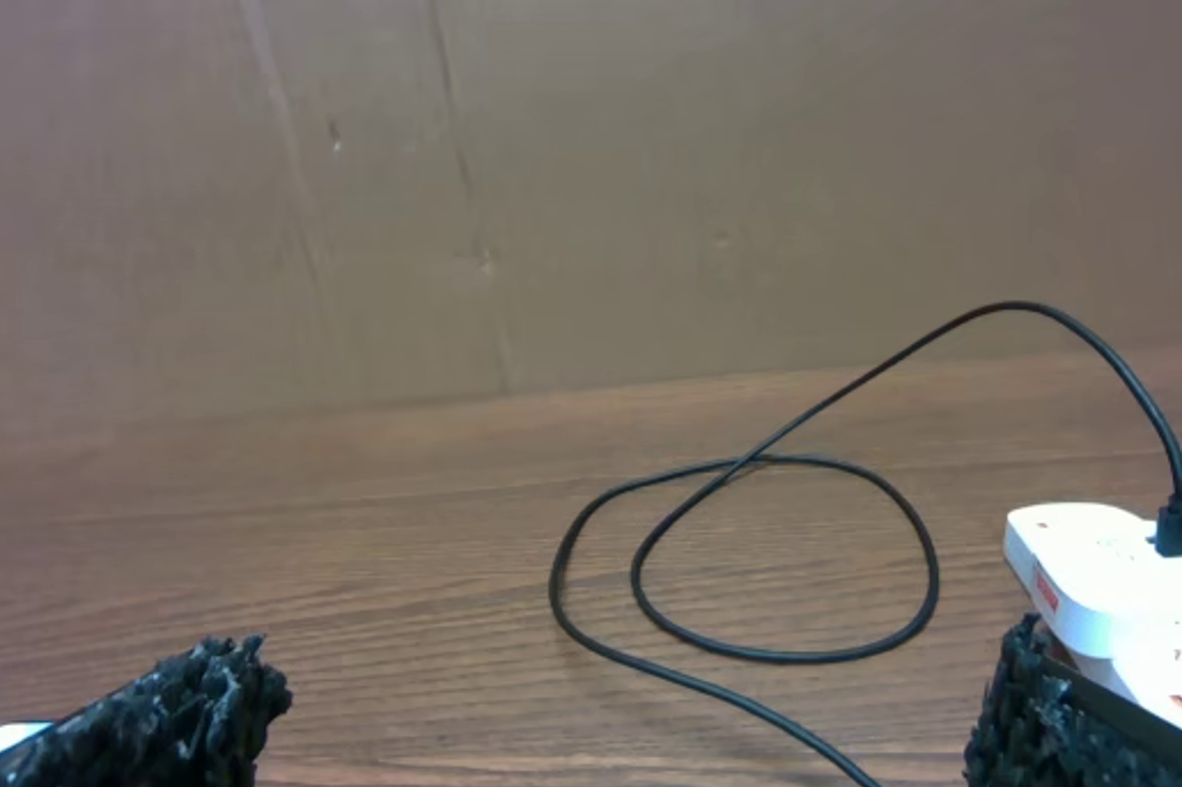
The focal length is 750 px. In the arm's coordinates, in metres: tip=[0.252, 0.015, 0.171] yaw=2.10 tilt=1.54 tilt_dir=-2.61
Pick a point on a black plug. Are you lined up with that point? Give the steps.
Black plug: at (1178, 519)
Going straight down, the gripper lands: below the picture
Offset right in the picture ≈ 0.193 m
Offset up in the picture ≈ 0.161 m
Picture right, in the arm's axes = (cos(yaw), sin(yaw)) = (cos(2.10), sin(2.10)) = (-0.505, 0.863)
Picture up, in the arm's axes = (-sin(yaw), cos(yaw)) = (-0.863, -0.505)
Move = offset right × picture right + offset up × picture up = 0.193 × (-0.505, 0.863) + 0.161 × (-0.863, -0.505) = (-0.236, 0.085) m
New position = tip + move = (0.252, 0.015) + (-0.236, 0.085) = (0.016, 0.100) m
Length of the move = √((-0.236)² + 0.085²) = 0.251 m
Lined up (within 0.02 m)? 0.251 ≥ 0.02, so no
